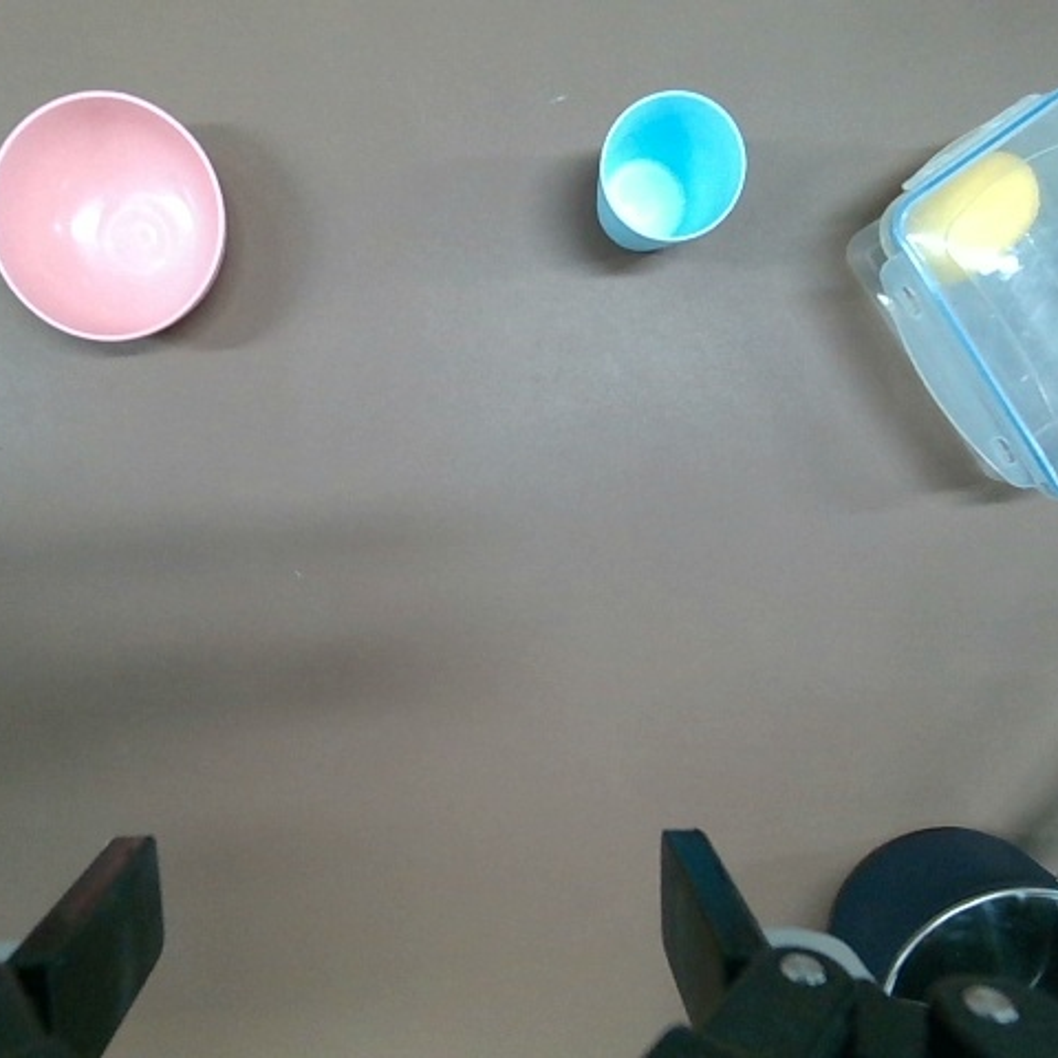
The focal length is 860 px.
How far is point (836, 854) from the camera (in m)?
0.583
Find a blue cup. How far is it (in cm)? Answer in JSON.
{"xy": [673, 164], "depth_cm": 51.0}
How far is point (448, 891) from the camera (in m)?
0.585
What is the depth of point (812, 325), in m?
0.532
